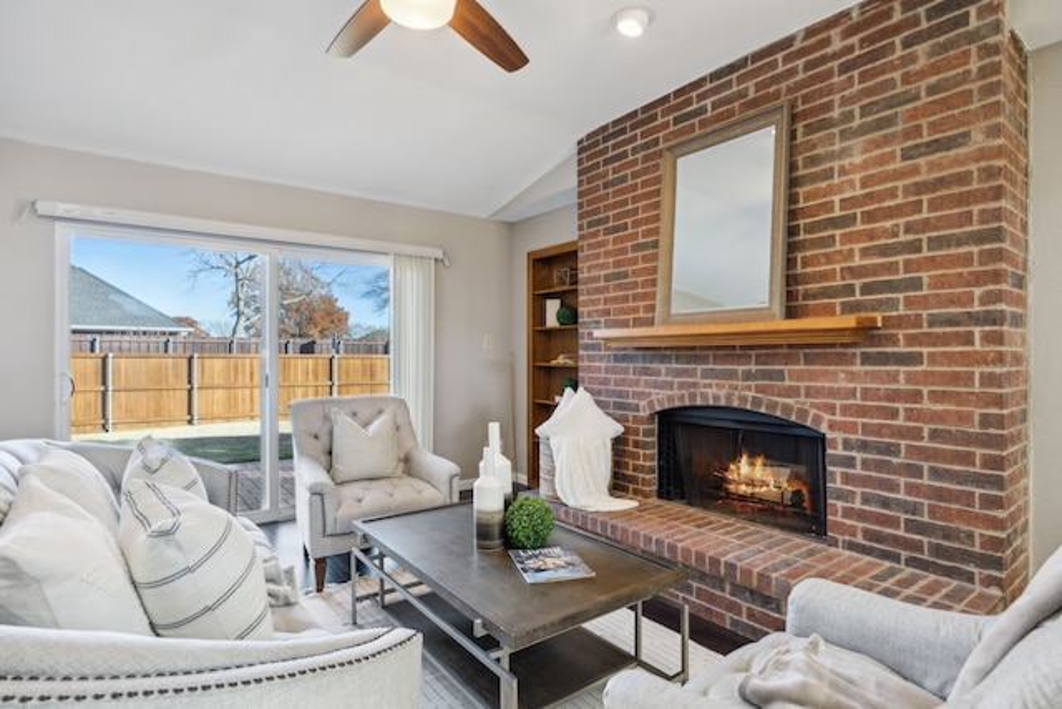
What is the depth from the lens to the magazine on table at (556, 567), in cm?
184.1
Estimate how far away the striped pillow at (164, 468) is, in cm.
186.5
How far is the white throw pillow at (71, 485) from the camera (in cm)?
141.8
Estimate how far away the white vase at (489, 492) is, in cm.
203.1
